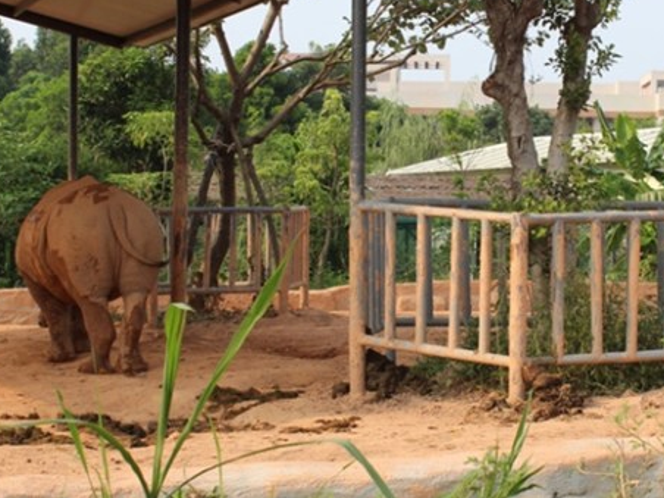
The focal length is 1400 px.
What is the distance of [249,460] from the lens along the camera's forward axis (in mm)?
5676

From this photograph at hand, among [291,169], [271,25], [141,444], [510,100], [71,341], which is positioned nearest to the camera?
[141,444]

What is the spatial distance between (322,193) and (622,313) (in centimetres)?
1172

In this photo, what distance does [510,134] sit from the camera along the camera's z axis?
8757 mm

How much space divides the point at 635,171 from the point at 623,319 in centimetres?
829

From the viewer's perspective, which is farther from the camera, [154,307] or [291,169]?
[291,169]

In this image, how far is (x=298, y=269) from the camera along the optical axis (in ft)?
43.4

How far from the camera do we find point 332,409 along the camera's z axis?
7859mm

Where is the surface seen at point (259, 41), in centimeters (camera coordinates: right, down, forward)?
(-72, -206, 1400)

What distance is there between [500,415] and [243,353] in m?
3.54

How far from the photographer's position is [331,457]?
604 centimetres

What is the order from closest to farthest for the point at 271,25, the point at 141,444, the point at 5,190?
the point at 141,444 < the point at 271,25 < the point at 5,190

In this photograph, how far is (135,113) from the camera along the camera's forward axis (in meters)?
18.8

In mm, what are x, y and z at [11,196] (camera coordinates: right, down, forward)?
(-3765, -631, 16984)

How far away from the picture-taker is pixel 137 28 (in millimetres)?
13944

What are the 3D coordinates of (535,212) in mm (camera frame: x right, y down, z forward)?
(1138, -205, 7782)

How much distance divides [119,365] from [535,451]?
14.7 feet

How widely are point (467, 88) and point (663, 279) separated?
1254 inches

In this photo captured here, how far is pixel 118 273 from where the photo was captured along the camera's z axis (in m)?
9.42

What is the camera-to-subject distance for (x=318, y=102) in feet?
119

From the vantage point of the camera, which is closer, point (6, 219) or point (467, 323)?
point (467, 323)

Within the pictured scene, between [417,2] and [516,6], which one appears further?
[417,2]

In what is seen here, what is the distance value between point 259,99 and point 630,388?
21.2 meters
